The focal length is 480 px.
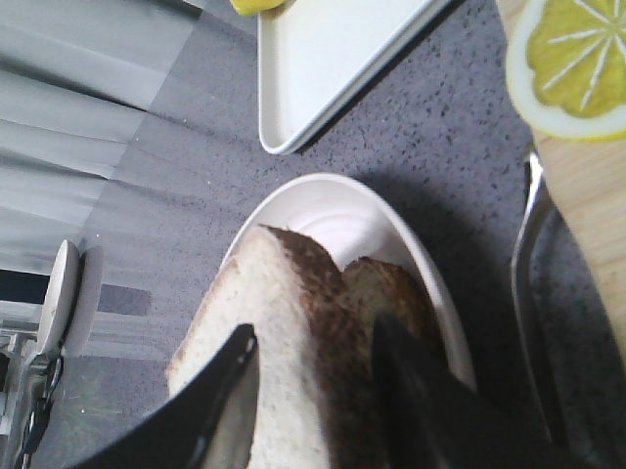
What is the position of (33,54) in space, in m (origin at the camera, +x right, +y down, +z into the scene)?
(-0.357, -0.219, 0.628)

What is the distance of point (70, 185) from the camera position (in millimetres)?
889

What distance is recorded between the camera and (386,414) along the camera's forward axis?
101 millimetres

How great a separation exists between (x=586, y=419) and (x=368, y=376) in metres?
0.057

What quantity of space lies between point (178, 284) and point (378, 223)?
280mm

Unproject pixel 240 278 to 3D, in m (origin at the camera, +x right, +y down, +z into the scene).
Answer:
(-0.023, 0.019, 0.160)

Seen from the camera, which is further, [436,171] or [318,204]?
[318,204]

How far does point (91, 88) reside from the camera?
0.689 meters

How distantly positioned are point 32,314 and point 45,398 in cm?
37.8

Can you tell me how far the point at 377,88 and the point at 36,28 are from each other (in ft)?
1.707

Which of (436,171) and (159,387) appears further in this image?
(159,387)

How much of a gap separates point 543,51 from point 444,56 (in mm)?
67

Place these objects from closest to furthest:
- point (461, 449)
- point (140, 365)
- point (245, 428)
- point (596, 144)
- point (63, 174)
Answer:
1. point (461, 449)
2. point (245, 428)
3. point (596, 144)
4. point (140, 365)
5. point (63, 174)

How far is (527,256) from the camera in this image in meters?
0.142

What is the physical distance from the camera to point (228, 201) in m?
0.366

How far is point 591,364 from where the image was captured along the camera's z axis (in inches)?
4.84

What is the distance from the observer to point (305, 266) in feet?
0.425

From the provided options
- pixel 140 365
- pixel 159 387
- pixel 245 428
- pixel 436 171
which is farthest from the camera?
pixel 140 365

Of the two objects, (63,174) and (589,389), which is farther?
(63,174)

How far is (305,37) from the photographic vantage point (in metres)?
0.310

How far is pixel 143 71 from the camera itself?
0.651m

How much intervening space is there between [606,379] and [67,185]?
3.060 ft

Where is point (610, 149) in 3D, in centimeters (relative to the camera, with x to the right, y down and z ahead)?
(7.2, -1.8, 11.7)
